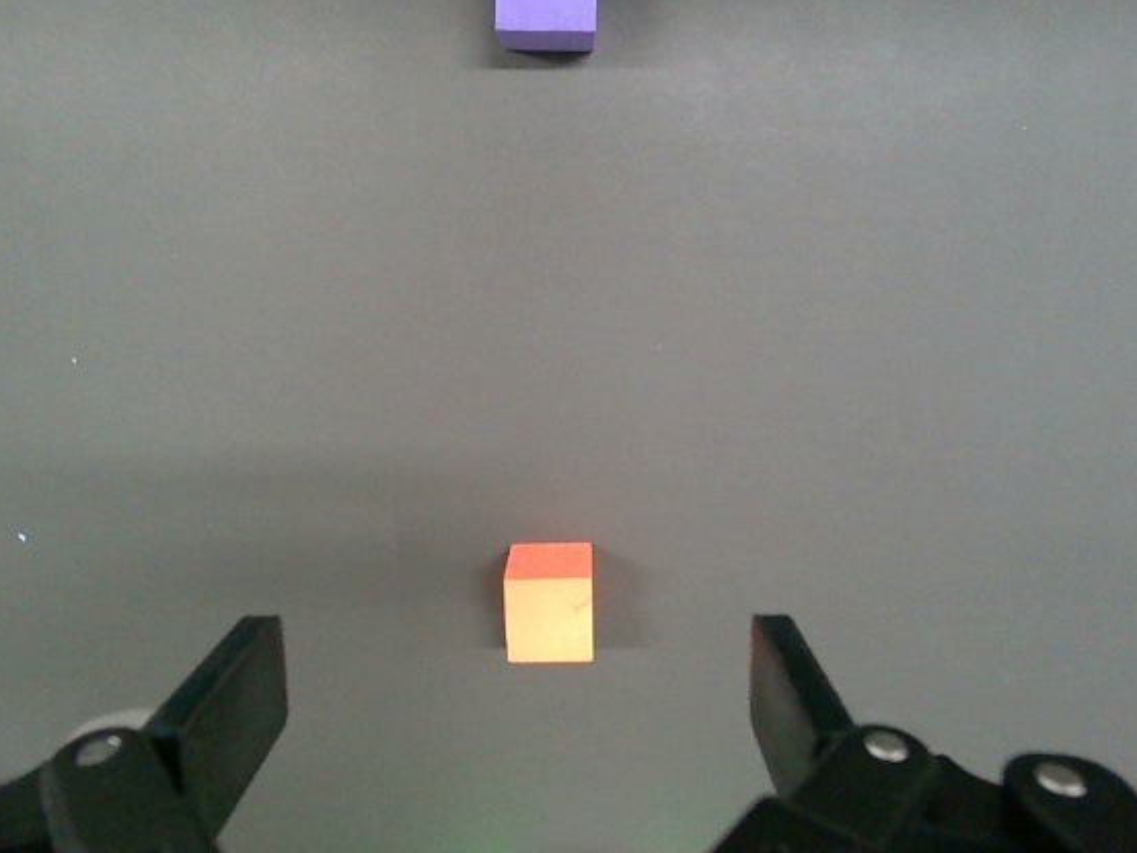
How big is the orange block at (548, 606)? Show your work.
Real size ≈ 8.3 cm
Endpoints: (548, 543), (548, 662)
Size in pixels = 662 - 543 = 119 px
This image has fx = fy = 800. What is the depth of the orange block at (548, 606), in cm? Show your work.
Depth = focal length * real size / size in pixels = 800 * 8.3 / 119 = 55.8 cm
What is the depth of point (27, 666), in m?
0.633
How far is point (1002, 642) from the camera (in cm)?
60.3
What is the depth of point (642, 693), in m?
0.620
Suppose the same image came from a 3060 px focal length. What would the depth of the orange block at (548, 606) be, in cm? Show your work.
Depth = focal length * real size / size in pixels = 3060 * 8.3 / 119 = 213.4 cm
